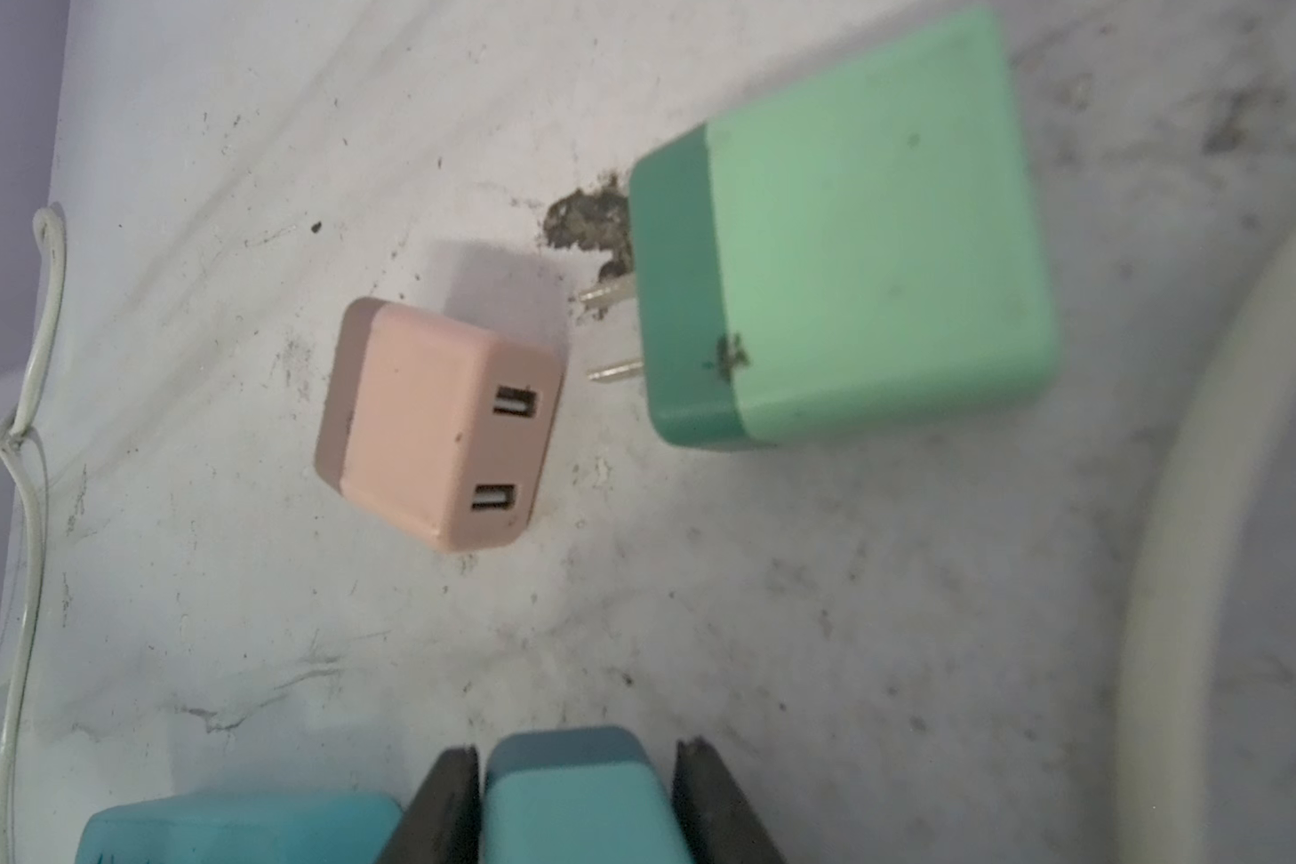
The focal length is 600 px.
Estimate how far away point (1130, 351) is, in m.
0.073
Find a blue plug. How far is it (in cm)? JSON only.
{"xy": [576, 840], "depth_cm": 7.7}
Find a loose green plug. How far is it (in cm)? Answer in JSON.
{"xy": [853, 231], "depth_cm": 6.8}
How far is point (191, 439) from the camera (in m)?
0.248
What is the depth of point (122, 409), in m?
0.306
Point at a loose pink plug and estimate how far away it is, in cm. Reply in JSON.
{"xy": [438, 425], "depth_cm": 11.1}
